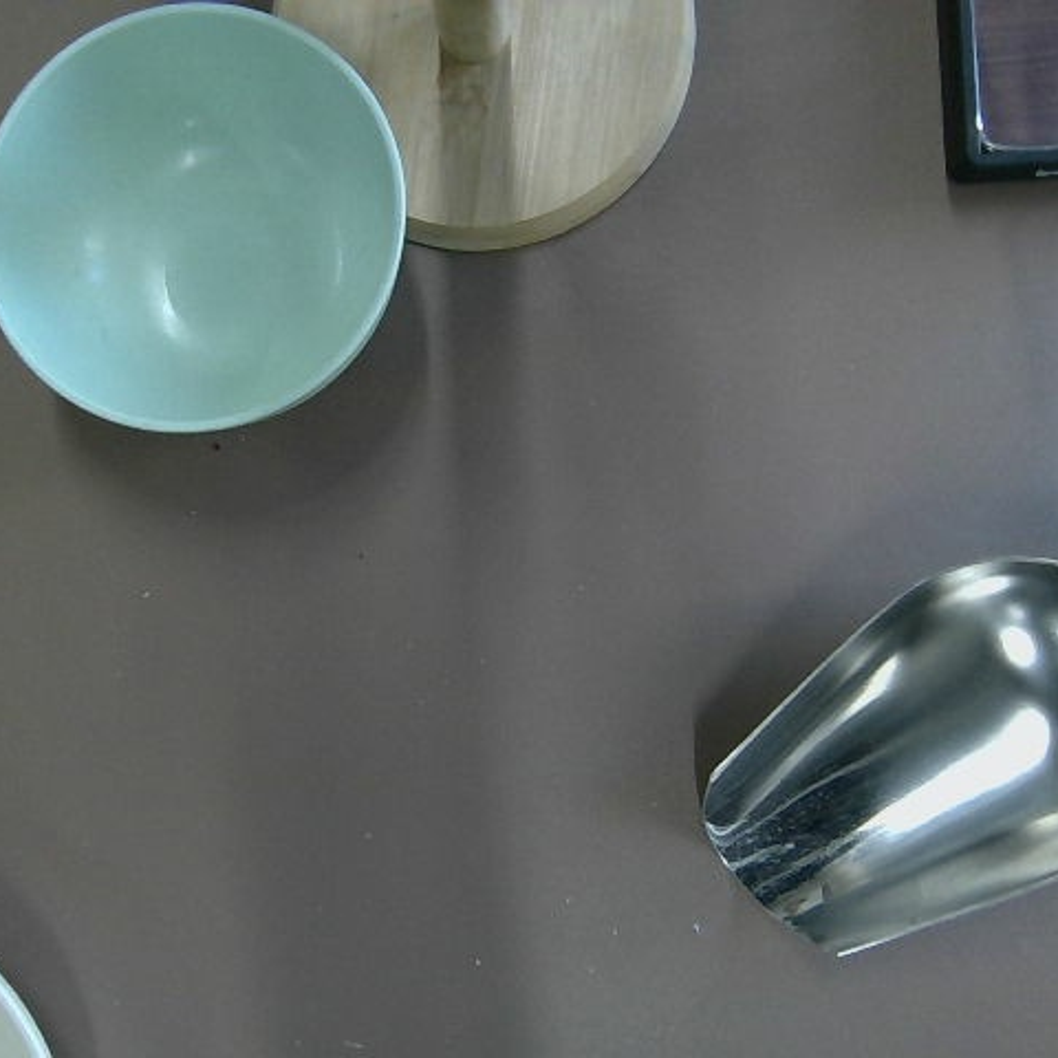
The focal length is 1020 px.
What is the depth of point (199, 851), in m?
0.357
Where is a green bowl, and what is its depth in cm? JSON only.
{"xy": [195, 199], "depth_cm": 35.7}
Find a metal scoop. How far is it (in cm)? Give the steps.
Pixel: (988, 739)
Edge pixels: (908, 594), (1019, 891)
Apparent span = sqrt((1019 - 908)**2 + (891 - 594)**2) = 317 px
Real span ~ 9.8 cm
Distance from the camera = focal length * real span / apparent span = 1020 * 9.8 / 317 = 31.5 cm
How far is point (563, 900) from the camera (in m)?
0.347
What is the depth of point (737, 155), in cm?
35.8
